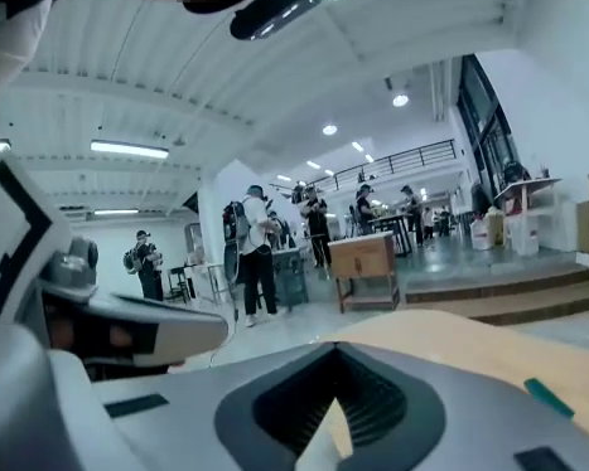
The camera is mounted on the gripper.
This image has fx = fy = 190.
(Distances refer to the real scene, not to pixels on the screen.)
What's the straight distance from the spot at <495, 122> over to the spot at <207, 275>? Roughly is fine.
approximately 661 cm

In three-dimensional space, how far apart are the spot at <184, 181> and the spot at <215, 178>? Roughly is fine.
approximately 93 cm

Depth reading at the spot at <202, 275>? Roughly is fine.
approximately 356 cm

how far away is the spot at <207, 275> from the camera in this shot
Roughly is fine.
approximately 353 cm

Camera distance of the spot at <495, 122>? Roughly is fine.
approximately 227 cm

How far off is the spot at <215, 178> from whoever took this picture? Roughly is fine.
approximately 398 cm

